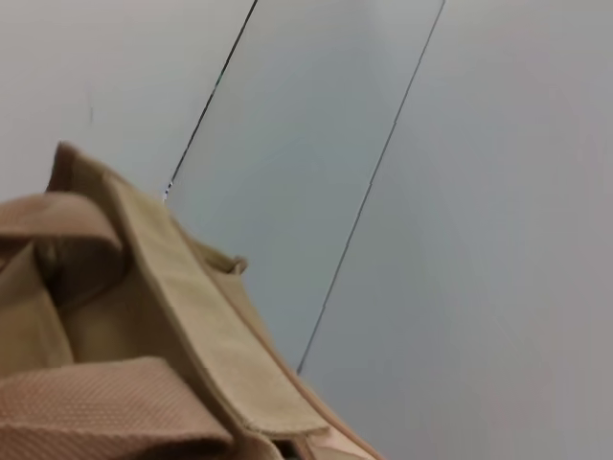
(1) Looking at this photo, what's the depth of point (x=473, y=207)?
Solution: Maybe 0.651 metres.
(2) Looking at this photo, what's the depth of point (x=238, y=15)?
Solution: Maybe 1.018 metres.
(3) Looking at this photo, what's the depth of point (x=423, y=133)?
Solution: Maybe 0.723 metres.
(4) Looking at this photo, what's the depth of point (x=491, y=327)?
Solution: Maybe 0.591 metres.
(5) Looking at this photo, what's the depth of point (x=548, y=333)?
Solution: Maybe 0.561 metres.
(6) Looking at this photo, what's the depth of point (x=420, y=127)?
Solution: Maybe 0.730 metres.
